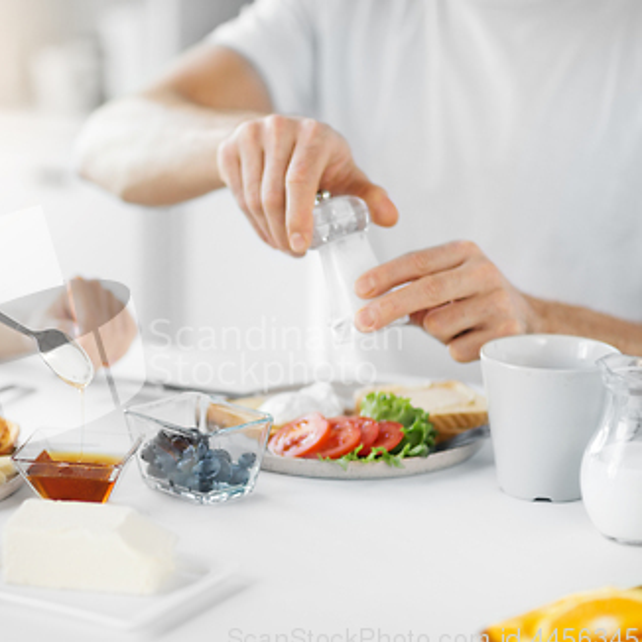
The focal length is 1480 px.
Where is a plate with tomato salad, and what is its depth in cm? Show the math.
Position in the image: (363, 444)
Edges: (266, 448), (479, 440)
Size in the image = √((479 − 266)² + (448 − 440)²) = 213 px
Physical size ≈ 15.8 cm
Depth = focal length × physical size ÷ size in the image = 1480 × 15.8 ÷ 213 = 109.8 cm
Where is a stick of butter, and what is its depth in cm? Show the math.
Position in the image: (85, 548)
Edges: (2, 540), (172, 556)
Size in the image = √((172 − 2)² + (556 − 540)²) = 171 px
Physical size ≈ 10.2 cm
Depth = focal length × physical size ÷ size in the image = 1480 × 10.2 ÷ 171 = 88.3 cm
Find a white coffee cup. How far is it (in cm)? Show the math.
Position in the image: (542, 410)
Edges: (538, 499), (546, 335)
Size in the image = √((546 − 538)² + (499 − 335)²) = 164 px
Physical size ≈ 11.5 cm
Depth = focal length × physical size ÷ size in the image = 1480 × 11.5 ÷ 164 = 103.8 cm
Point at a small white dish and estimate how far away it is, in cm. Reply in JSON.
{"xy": [93, 605], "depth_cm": 87.5}
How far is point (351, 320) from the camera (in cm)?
115.8
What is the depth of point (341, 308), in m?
1.164
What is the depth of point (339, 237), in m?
1.174
